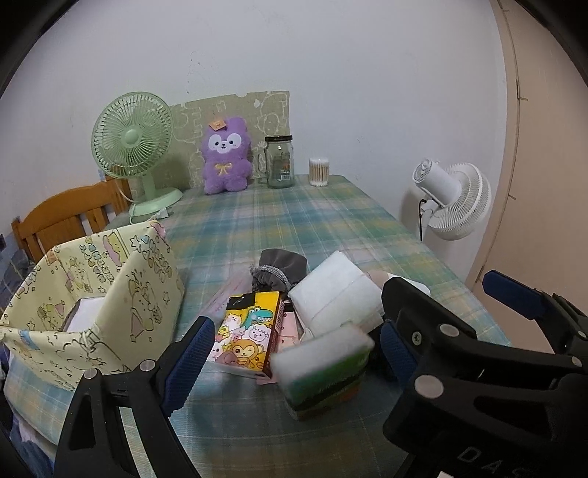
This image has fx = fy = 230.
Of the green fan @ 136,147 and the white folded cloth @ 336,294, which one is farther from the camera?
the green fan
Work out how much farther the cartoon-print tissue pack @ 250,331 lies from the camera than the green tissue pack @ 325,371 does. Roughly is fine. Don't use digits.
six centimetres
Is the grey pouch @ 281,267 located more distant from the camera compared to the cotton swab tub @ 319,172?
no
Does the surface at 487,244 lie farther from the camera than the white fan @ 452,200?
yes
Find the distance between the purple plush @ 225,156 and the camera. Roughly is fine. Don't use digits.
fifty-three centimetres
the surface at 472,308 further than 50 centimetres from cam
no
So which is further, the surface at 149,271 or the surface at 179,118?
the surface at 179,118
